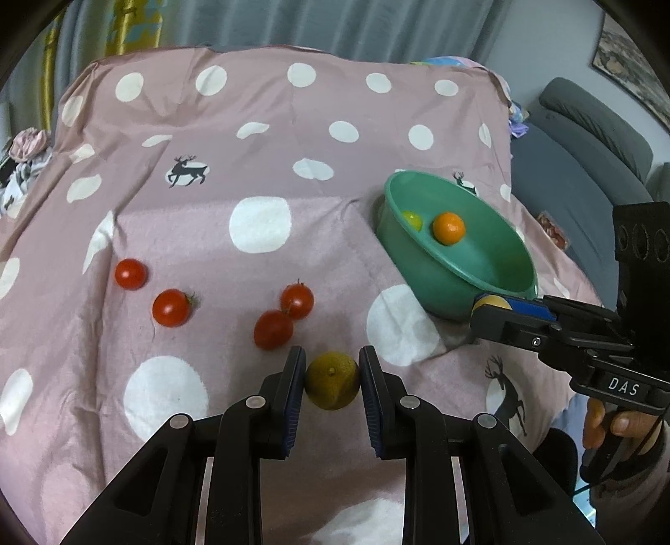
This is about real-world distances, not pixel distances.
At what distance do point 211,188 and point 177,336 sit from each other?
206 mm

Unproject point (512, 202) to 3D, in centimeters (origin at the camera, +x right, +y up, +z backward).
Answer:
(51.4, 24.1, -57.9)

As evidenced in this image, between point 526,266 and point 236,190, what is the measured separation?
379 mm

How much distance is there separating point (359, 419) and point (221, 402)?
0.324 feet

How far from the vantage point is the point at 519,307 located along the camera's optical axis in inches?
5.02

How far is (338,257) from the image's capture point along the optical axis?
252 millimetres

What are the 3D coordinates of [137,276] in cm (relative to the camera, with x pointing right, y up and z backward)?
(-17.0, 0.9, -17.8)

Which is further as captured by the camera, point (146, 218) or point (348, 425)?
point (146, 218)

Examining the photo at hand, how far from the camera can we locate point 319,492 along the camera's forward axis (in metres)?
0.127

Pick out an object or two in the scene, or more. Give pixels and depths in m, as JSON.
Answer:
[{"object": "yellow-green fruit", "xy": [332, 386], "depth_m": 0.102}, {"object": "spotted cloth", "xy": [260, 126], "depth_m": 0.428}]

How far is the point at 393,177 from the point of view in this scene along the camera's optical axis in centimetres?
26.4

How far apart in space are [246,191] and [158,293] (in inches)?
6.94

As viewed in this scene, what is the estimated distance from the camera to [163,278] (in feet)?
0.660

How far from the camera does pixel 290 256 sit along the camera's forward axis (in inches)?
10.09

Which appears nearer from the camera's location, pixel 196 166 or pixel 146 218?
pixel 146 218

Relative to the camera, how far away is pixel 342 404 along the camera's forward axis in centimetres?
10.3

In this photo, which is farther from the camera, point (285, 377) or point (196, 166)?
point (196, 166)

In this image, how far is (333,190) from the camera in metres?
0.356
